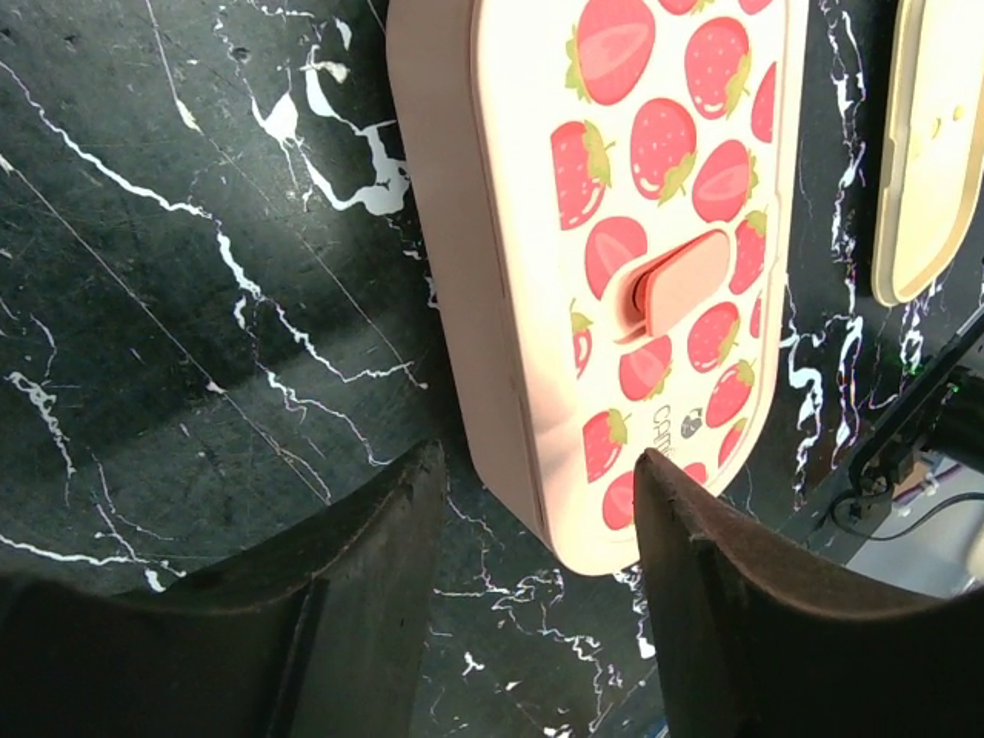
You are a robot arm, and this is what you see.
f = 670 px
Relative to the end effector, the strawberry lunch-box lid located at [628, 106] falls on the right.
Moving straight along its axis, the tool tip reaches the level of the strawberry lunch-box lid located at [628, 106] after 4.9cm.
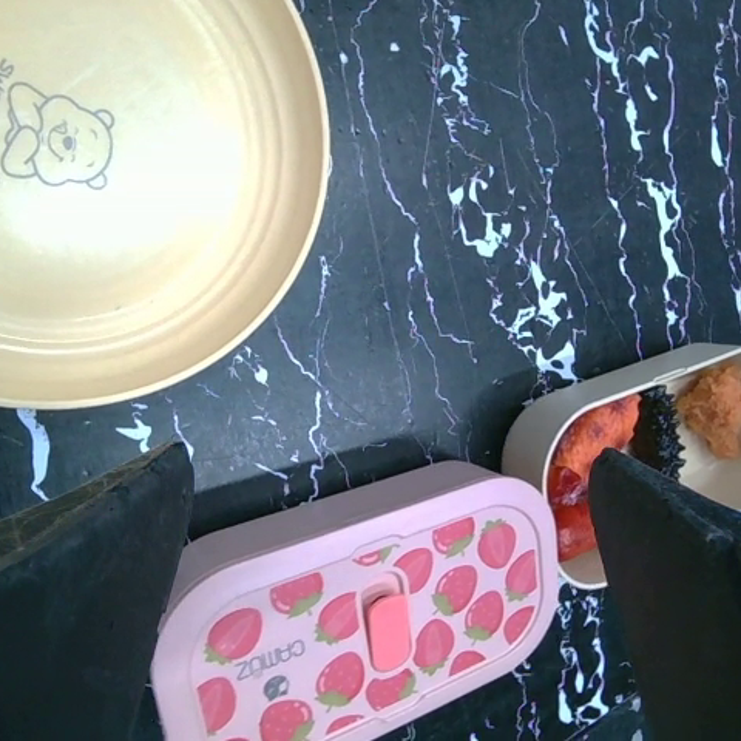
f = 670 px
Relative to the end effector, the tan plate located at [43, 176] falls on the left.
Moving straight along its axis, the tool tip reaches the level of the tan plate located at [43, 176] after 13.0cm.
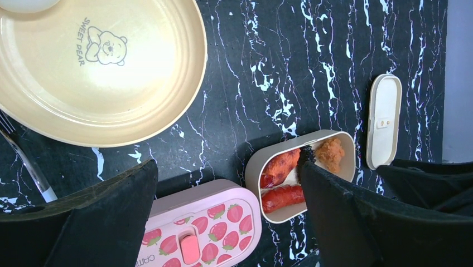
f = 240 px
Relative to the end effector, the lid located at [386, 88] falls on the right.
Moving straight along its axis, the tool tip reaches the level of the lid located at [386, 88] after 28.4cm.
